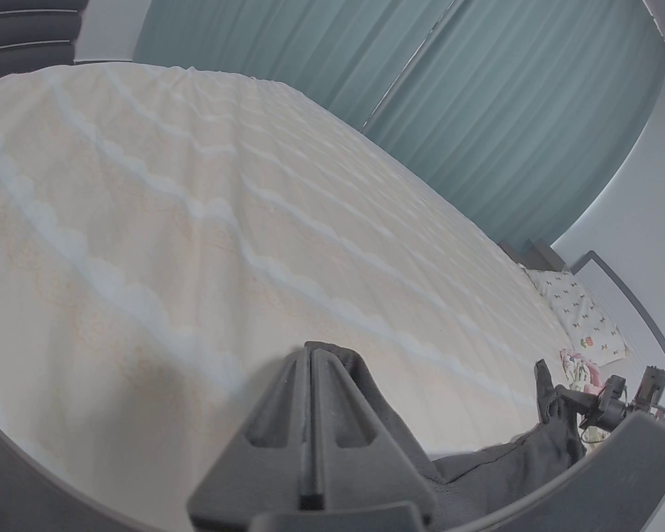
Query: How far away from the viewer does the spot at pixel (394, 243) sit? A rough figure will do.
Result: 286mm.
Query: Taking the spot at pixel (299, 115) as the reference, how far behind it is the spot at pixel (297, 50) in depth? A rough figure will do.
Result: 435mm.
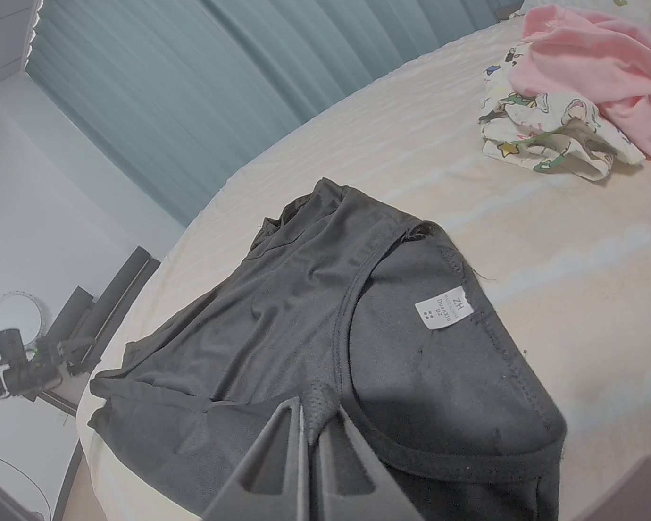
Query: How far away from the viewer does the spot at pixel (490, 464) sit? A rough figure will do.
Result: 72mm.
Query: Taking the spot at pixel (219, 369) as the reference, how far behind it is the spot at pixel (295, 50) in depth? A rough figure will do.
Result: 851mm.
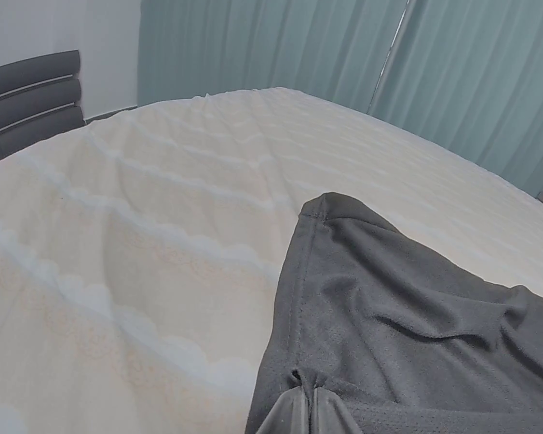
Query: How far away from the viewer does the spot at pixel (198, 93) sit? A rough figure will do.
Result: 1675mm.
